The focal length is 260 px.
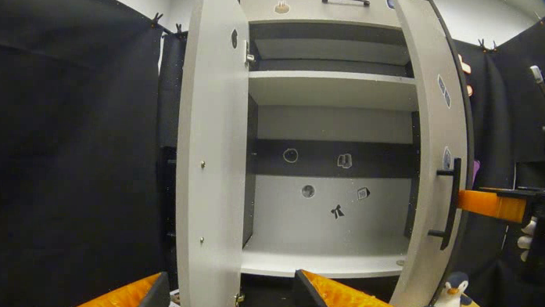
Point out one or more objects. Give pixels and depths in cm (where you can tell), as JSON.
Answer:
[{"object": "toy penguin", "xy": [449, 294]}, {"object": "tall white cabinet", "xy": [331, 138], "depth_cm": 71.1}]

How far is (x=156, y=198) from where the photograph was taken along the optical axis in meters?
1.029

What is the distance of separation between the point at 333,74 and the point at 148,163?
2.813ft

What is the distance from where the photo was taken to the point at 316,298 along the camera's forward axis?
0.110 metres

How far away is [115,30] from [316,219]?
1.063 m

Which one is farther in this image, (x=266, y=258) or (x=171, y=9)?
(x=171, y=9)

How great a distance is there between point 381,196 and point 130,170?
0.909m

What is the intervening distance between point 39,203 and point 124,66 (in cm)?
66.1

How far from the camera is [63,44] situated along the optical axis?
53.5 centimetres

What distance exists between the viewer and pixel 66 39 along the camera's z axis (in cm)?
53.8

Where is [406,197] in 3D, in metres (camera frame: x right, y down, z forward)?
(0.418, 0.146, 0.693)

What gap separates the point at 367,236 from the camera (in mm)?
701

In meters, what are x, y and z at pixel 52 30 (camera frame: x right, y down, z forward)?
(-0.673, -0.475, 0.474)

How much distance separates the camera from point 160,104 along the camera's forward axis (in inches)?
41.49

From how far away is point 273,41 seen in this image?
576 millimetres

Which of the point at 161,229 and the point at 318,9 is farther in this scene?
the point at 161,229

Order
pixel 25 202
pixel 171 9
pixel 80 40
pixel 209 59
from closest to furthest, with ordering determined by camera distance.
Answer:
pixel 209 59 < pixel 25 202 < pixel 80 40 < pixel 171 9

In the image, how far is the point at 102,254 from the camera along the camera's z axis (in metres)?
0.707
